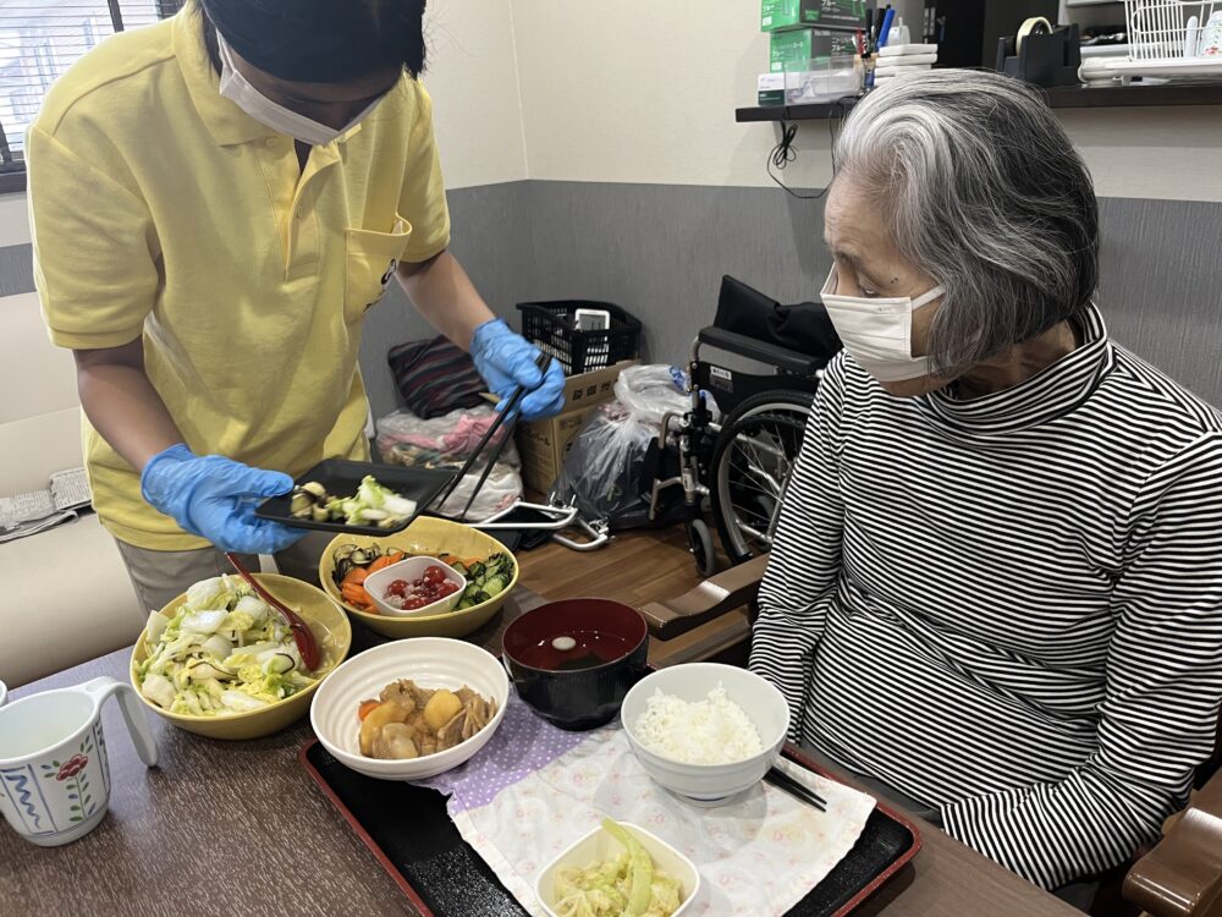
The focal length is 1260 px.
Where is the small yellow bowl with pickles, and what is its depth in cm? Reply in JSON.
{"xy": [420, 545], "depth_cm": 137.8}
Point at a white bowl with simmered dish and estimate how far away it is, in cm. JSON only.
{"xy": [409, 708], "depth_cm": 107.0}
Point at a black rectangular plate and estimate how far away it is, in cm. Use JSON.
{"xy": [350, 483], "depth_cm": 120.9}
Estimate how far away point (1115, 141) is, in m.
1.80
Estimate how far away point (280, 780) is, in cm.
105.2
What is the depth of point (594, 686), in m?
1.04
